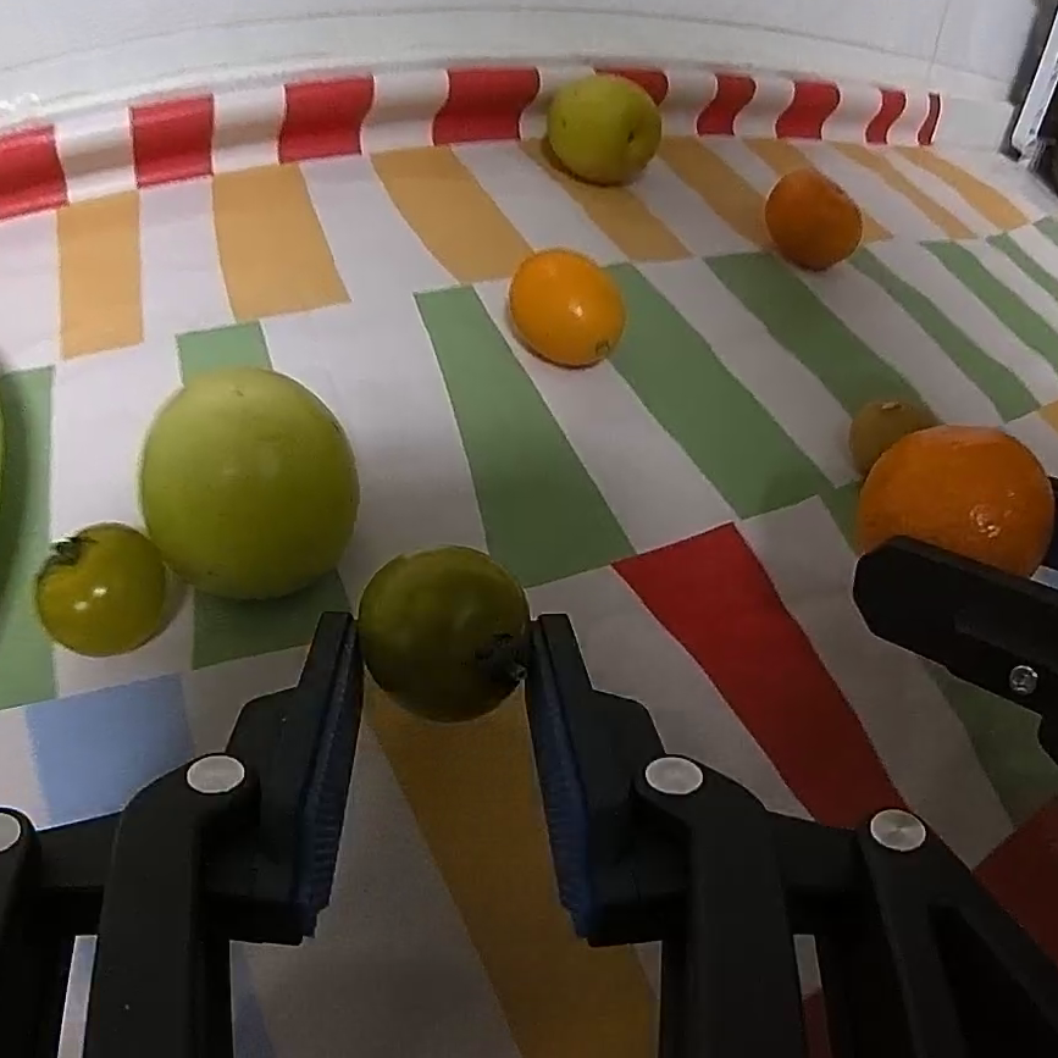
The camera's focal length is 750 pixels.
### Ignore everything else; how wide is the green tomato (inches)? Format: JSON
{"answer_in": 1.0}

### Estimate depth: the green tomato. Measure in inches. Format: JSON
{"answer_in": 4.3}

